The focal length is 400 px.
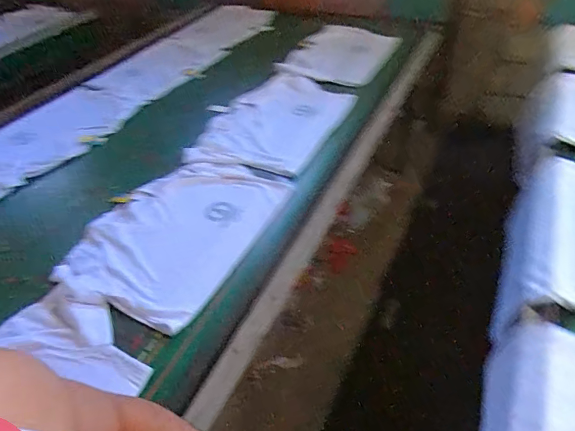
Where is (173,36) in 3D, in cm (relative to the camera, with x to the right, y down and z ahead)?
(-49.1, -77.1, 171.4)

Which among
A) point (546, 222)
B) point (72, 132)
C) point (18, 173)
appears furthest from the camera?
point (72, 132)

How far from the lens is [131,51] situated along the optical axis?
5.150ft

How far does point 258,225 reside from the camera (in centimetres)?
102.5

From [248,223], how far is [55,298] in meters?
0.455

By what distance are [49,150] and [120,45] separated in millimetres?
567

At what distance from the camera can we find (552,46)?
4.947 ft

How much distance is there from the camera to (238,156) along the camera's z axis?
1.207 meters

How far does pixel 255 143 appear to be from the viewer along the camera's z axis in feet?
4.223

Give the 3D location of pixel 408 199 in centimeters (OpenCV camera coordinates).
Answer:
(32.1, -4.2, 105.8)

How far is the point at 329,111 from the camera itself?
1.389 m

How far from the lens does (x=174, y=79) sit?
1.616 meters

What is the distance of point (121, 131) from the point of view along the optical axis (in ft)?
4.214

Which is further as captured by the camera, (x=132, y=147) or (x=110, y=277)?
(x=132, y=147)

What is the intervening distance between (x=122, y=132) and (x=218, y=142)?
308 mm

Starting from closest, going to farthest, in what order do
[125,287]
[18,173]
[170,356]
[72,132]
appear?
[170,356], [125,287], [18,173], [72,132]

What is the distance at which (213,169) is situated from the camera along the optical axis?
1.151 meters

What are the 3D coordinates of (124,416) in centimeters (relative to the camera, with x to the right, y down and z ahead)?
(-18.4, 22.7, 45.1)

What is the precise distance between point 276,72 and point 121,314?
1.094 meters

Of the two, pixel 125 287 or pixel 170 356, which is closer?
pixel 170 356

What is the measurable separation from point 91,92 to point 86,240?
2.405 ft

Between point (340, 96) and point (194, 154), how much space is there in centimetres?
56.5

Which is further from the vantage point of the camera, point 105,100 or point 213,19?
point 213,19
